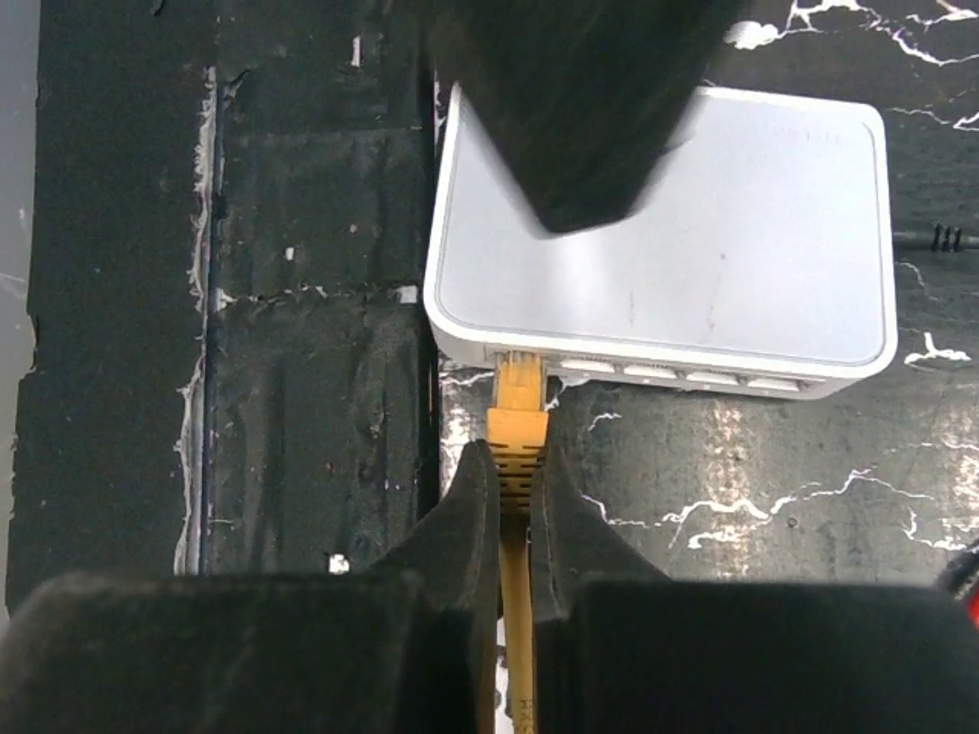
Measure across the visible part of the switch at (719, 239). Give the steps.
Physical size ≈ 10.2 cm
Edge pixels: (434, 214), (892, 255)
Size in pixels = √((892 − 434)² + (255 − 214)²) = 460 px
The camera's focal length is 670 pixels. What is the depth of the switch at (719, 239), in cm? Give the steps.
Depth = focal length × physical size ÷ size in pixels = 670 × 10.2 ÷ 460 = 14.9 cm
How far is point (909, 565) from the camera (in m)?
0.167
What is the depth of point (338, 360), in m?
0.187
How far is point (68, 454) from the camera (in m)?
0.187
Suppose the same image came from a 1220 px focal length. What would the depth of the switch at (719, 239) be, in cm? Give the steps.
Depth = focal length × physical size ÷ size in pixels = 1220 × 10.2 ÷ 460 = 27.1 cm
